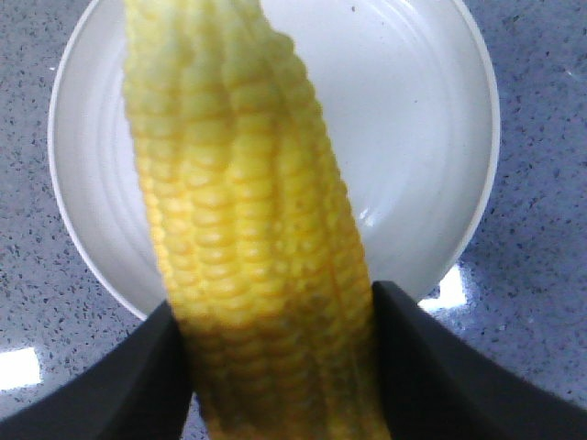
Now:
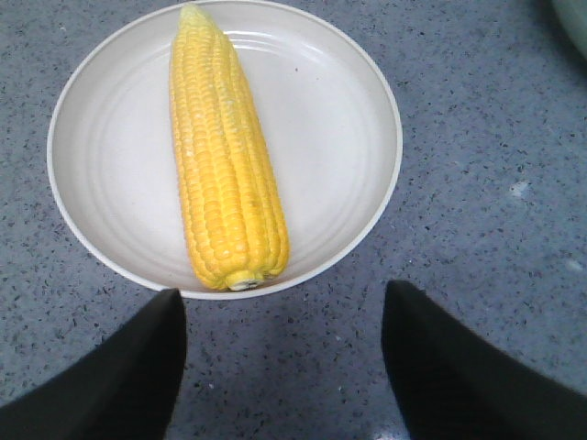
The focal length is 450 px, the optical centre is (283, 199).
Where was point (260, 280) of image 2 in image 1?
hidden
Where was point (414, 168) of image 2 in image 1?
[512, 160]
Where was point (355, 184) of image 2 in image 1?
[427, 194]
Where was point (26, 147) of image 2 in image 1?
[35, 143]
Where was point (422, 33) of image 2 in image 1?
out of view
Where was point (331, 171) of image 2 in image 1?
[396, 173]
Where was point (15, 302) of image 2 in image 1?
[60, 325]
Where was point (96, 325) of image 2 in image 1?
hidden
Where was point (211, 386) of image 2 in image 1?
hidden
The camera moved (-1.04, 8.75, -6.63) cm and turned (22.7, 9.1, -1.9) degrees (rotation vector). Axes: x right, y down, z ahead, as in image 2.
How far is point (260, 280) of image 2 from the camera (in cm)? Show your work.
Same point in image 1: hidden, so can't triangulate
Depth by eye ≈ 20.8 cm
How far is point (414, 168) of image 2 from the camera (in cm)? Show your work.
Same point in image 1: (512, 160)
Lens distortion: small
Without the rotation = (512, 160) rotated by (-22.7, -9.1, 1.9) degrees = (434, 346)
Disparity in y = 346 − 168 = 178 px
Pixels from centre = 346 − 199 = 147 px
Depth = (focal length × move down − pixels from centre × move ahead) ÷ disparity = (450 × 8.75 − 147 × (-6.63)) ÷ 178 = (3937.5 − (-974.61)) ÷ 178 = 4912.11 ÷ 178 = 27.6 cm
